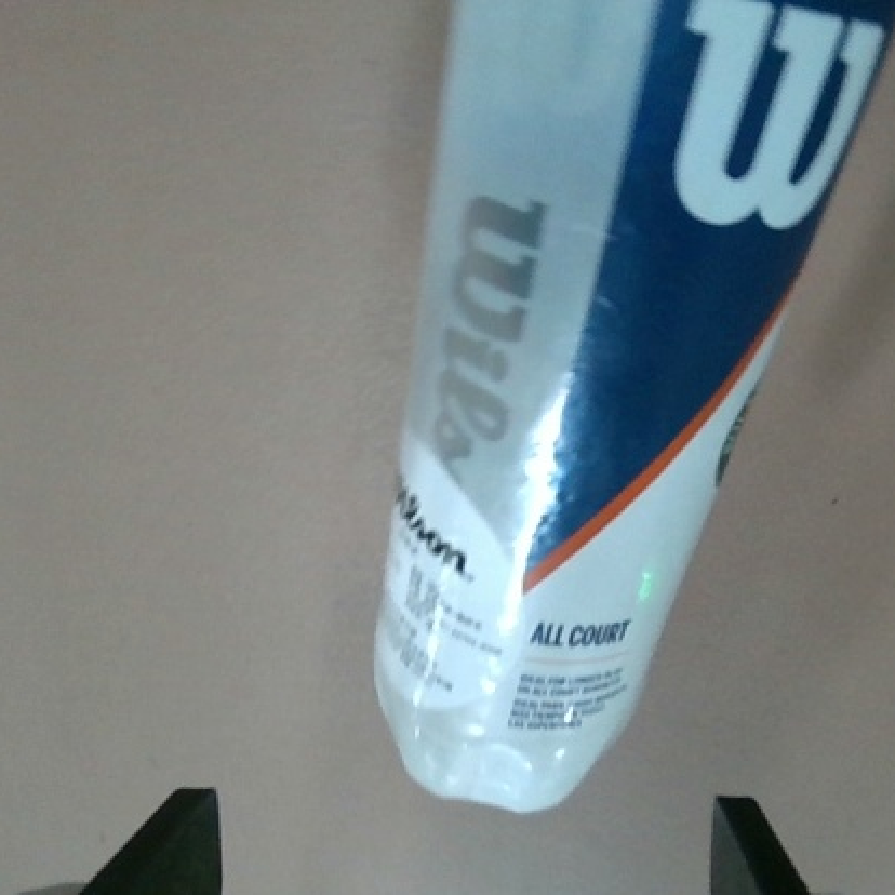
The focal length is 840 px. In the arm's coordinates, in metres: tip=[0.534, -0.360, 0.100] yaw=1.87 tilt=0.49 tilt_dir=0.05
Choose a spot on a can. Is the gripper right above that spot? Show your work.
Can: pixel (578, 390)
Spot straight below the gripper: (494, 710)
Gap right in the image ≈ 0.019 m
Gap up in the image ≈ 0.082 m
Image right, in the arm's axes = (cos(yaw), sin(yaw)) = (cos(1.87), sin(1.87)) = (-0.295, 0.956)
Image up, in the arm's axes = (-sin(yaw), cos(yaw)) = (-0.956, -0.295)
Move = gap right × image right + gap up × image up = 0.019 × (-0.295, 0.956) + 0.082 × (-0.956, -0.295) = (-0.084, -0.006) m
New position = tip + move = (0.534, -0.360) + (-0.084, -0.006) = (0.450, -0.366) m
Length of the move = √((-0.084)² + (-0.006)²) = 0.084 m
Lined up (within 0.02 m)? 0.084 ≥ 0.02, so no
